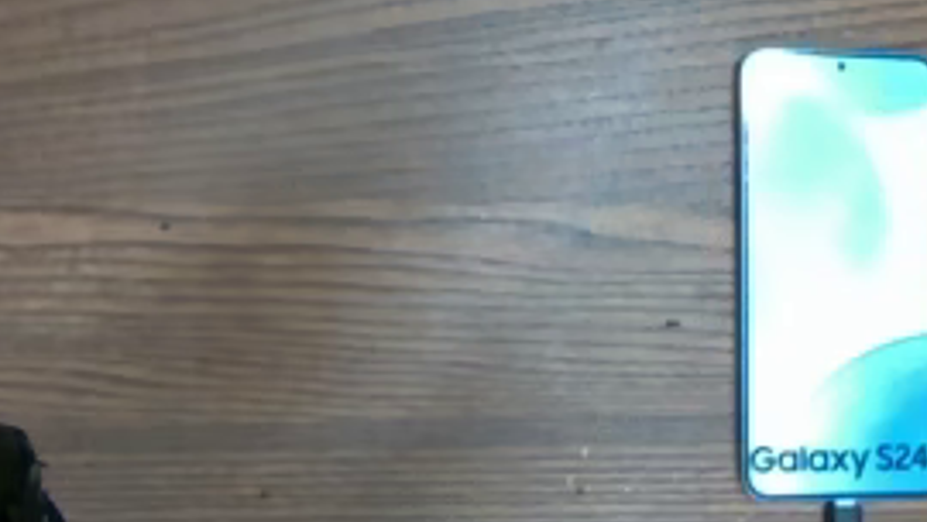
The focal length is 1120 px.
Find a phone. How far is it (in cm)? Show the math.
Pixel: (839, 111)
Endpoints: (846, 53), (846, 496)
Size in pixels = 496 - 53 = 443 px
Physical size: about 15.8 cm
Distance from the camera = focal length * physical size / size in pixels = 1120 * 15.8 / 443 = 39.9 cm
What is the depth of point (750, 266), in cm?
39.8
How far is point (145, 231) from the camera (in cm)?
37.6
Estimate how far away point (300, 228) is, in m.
0.383
